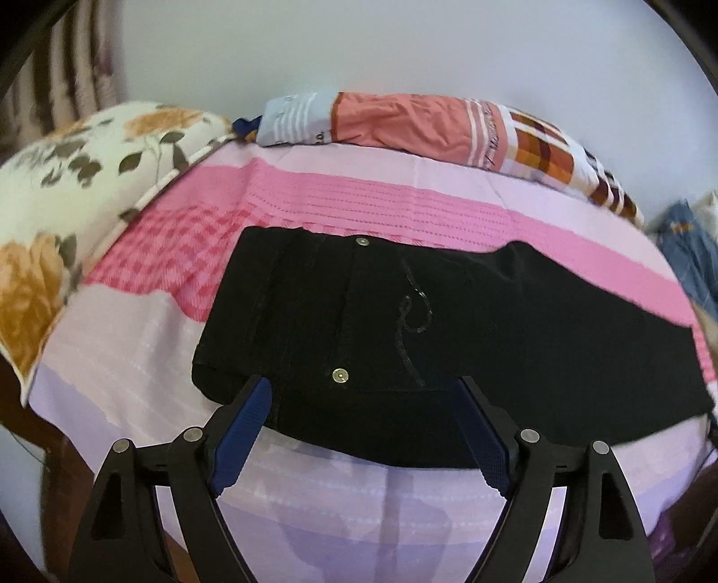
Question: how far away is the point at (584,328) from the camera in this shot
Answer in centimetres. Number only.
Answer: 21.8

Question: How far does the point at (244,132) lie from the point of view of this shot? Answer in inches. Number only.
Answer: 18.1

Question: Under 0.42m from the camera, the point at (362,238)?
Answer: yes

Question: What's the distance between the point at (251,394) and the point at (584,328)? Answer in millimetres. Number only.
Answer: 303

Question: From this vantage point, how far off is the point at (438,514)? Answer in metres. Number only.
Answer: 0.134

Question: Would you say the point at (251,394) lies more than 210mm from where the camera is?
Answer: no

